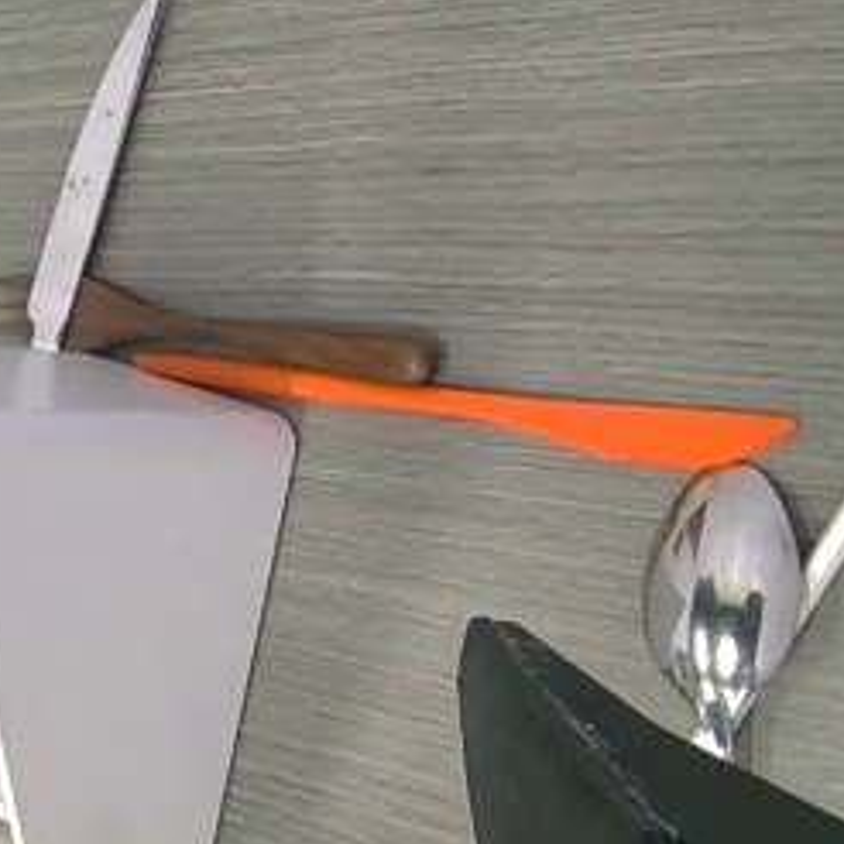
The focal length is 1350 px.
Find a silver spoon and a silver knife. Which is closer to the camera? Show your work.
Silver spoon: at (725, 578), depth ≈ 30.0 cm
Silver knife: at (87, 190), depth ≈ 41.3 cm
Comparison: 30.0 < 41.3
Closer to the camera: silver spoon
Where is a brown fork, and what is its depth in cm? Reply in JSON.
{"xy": [108, 320], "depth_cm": 41.2}
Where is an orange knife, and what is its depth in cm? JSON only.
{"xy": [626, 430], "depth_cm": 31.6}
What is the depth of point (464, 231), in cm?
34.0
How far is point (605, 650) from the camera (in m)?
0.32
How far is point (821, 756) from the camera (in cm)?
29.3
